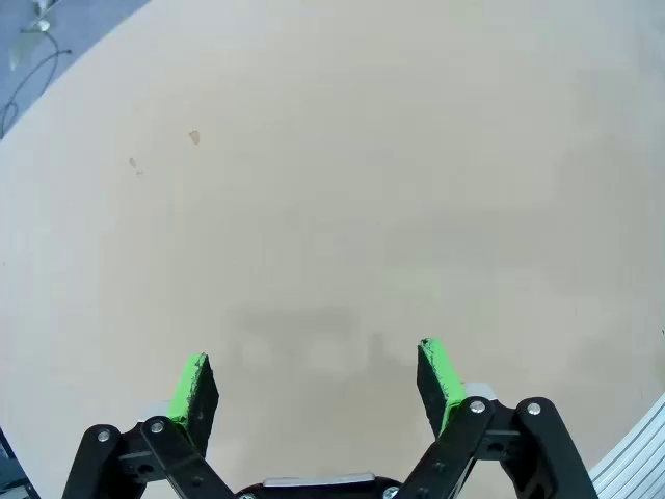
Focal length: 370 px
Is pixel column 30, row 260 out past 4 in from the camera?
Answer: Yes
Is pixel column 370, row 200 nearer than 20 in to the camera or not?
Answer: Yes
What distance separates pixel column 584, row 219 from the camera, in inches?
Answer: 9.4 in
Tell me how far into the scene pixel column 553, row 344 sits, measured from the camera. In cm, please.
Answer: 23.2 cm
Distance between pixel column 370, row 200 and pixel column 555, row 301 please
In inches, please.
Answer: 5.9 in
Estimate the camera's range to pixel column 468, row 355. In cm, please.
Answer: 23.7 cm
